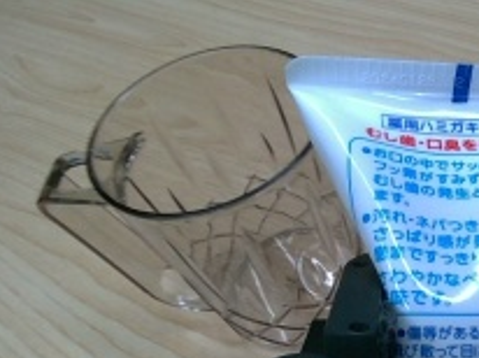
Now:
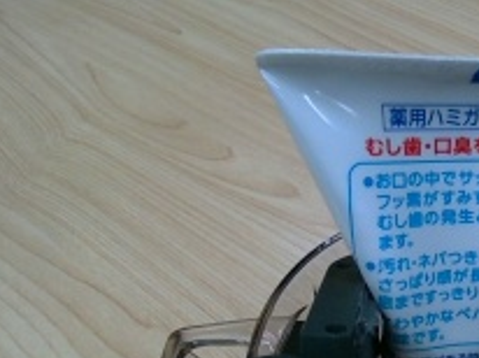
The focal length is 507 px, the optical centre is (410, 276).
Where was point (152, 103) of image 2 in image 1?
[73, 77]
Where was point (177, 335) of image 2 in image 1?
[61, 160]
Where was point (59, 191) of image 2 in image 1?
[0, 152]
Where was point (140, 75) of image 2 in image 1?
[62, 57]
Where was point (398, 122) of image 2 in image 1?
moved
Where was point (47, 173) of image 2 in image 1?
out of view
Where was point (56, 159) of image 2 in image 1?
out of view
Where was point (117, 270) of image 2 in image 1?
hidden
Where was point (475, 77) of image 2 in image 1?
moved
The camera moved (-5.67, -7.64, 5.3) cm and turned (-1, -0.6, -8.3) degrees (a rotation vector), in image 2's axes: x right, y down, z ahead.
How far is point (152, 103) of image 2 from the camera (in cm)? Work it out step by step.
Match in image 1: (73, 77)
Lens distortion: small
With the camera's turn undone = (73, 77) rotated by (1, 0.6, 8.3) degrees = (111, 22)
Shift in y = 22 - 103 = -81 px
Pixels from centre = 22 - 276 = -254 px
Depth = (focal length · move down - pixels from centre · move ahead) / shift = (507 · (-7.64) - (-254) · 5.3) / (-81) = (-3873.48 - (-1346.2)) / (-81) = -2527.28 / (-81) = 31.2 cm
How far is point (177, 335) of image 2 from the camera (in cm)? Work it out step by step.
Match in image 1: (61, 160)
Lens distortion: small
With the camera's turn undone = (61, 160) rotated by (1, 0.6, 8.3) degrees = (88, 103)
Shift in y = 103 - 335 = -232 px
Pixels from centre = 103 - 276 = -173 px
Depth = (focal length · move down - pixels from centre · move ahead) / shift = (507 · (-7.64) - (-173) · 5.3) / (-232) = (-3873.48 - (-916.9)) / (-232) = -2956.58 / (-232) = 12.7 cm
